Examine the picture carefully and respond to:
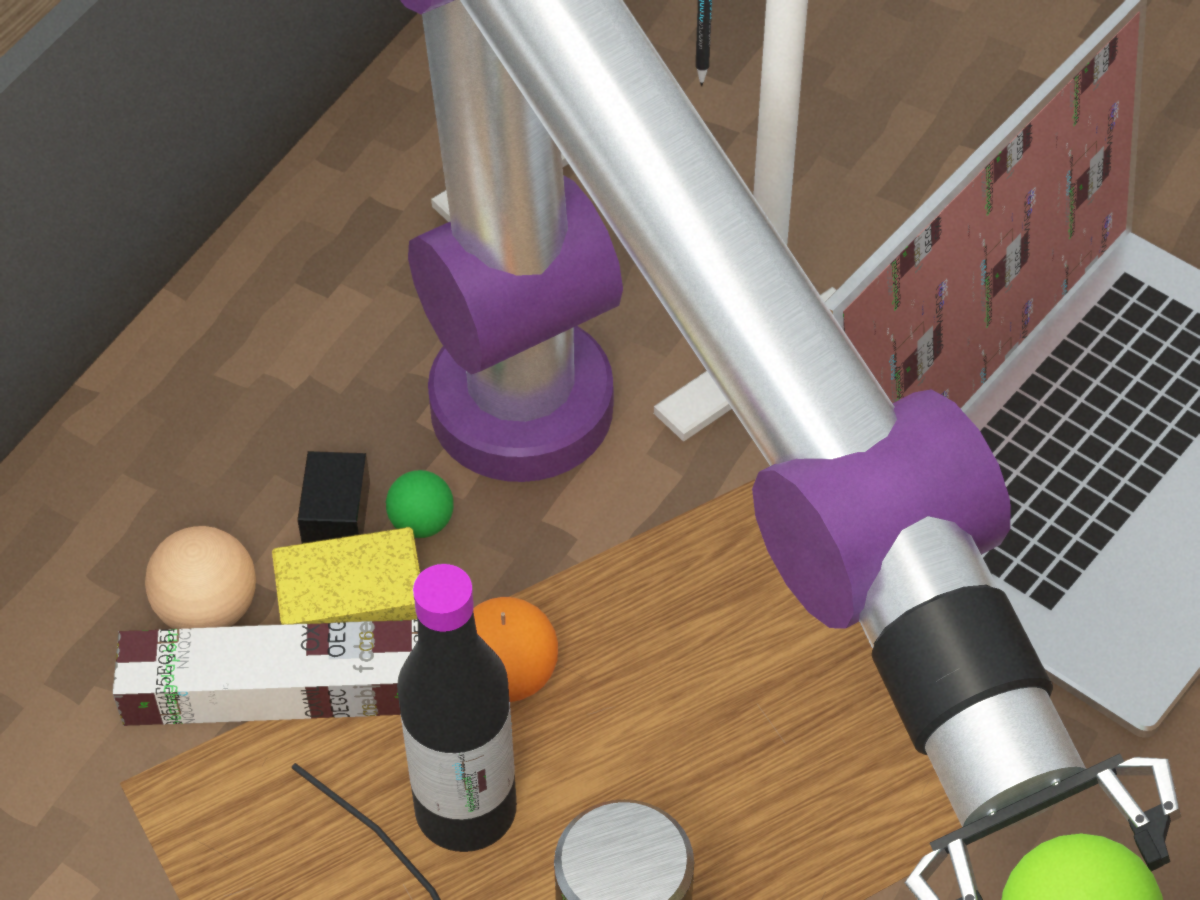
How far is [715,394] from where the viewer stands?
1.569m

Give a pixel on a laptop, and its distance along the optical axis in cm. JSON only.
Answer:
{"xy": [1064, 375], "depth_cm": 157.7}

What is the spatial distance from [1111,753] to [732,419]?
0.332m

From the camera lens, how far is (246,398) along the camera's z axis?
5.199 feet

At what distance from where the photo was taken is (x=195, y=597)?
142.6cm

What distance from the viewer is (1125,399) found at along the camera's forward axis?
61.60 inches

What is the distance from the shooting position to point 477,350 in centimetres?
143.0

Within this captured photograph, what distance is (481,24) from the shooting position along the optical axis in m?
1.247

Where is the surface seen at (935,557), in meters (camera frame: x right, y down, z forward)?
(0.167, 0.054, 1.192)

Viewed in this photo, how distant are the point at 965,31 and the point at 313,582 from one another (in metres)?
0.687

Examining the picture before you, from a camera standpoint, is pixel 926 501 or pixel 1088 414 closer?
pixel 926 501

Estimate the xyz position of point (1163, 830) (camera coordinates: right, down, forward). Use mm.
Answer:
(267, 181, 1134)

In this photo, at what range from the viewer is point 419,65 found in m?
1.771

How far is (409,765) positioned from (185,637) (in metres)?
0.179

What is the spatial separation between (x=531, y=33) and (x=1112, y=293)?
55.9cm

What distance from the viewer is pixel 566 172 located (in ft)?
5.595

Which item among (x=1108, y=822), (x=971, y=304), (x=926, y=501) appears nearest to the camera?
(x=926, y=501)

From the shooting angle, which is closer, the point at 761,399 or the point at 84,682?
the point at 761,399
